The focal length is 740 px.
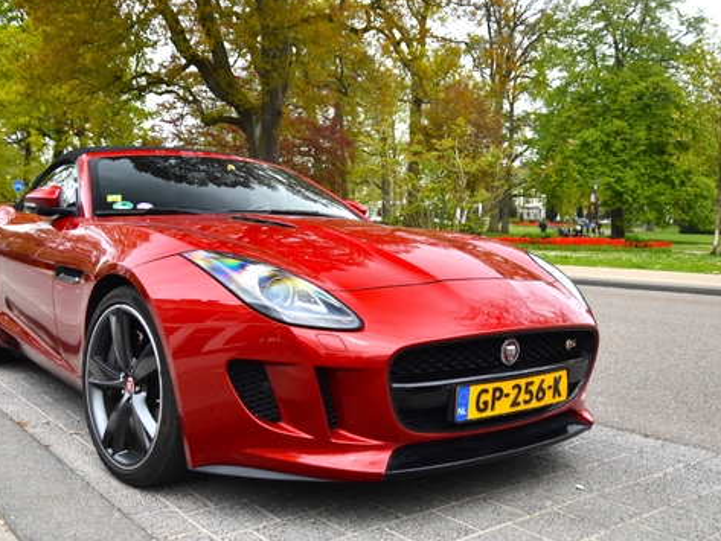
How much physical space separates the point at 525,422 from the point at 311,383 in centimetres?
83

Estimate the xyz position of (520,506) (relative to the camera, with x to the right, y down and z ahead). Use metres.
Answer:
(0.55, 0.81, 2.56)

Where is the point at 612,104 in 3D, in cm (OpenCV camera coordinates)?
(1151, -761, 3393)

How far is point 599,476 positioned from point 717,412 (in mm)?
1512

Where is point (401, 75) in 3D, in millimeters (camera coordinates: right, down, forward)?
(1289, -6120, 23179)

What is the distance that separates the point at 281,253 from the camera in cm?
268

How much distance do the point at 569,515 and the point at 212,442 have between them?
1211 millimetres

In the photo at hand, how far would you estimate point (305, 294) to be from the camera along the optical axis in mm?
2416

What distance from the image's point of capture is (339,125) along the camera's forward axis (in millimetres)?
31674

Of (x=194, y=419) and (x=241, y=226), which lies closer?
(x=194, y=419)

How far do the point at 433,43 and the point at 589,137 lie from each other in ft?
45.0

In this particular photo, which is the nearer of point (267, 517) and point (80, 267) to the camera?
point (267, 517)

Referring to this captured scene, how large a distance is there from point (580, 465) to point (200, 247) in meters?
1.75

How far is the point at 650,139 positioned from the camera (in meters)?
33.4

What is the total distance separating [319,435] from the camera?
2.32 m

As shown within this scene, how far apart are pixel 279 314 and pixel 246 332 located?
128 mm

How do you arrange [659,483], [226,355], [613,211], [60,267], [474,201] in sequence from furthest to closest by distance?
[613,211] → [474,201] → [60,267] → [659,483] → [226,355]

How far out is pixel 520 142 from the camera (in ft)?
121

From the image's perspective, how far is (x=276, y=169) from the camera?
4454mm

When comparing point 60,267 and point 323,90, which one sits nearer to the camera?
point 60,267

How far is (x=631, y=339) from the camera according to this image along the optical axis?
654cm

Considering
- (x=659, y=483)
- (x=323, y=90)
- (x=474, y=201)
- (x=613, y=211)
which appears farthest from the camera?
(x=613, y=211)

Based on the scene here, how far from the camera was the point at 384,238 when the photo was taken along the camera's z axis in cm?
317
